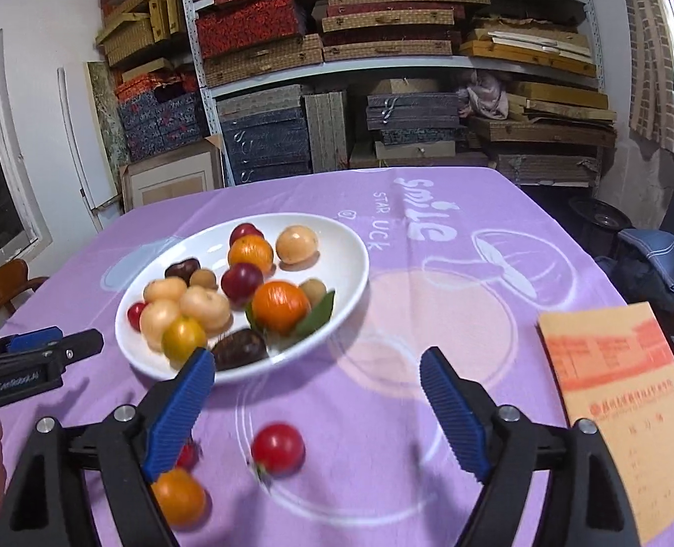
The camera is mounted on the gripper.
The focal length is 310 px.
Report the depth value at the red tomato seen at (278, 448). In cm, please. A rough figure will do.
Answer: 15
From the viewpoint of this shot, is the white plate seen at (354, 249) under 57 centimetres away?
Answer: yep
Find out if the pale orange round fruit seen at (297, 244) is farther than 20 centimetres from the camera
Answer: yep
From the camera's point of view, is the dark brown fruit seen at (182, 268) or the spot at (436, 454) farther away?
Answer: dark brown fruit seen at (182, 268)
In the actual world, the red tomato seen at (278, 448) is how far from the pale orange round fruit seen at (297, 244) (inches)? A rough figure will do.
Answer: 8
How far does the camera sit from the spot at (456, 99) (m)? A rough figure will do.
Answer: 1.10
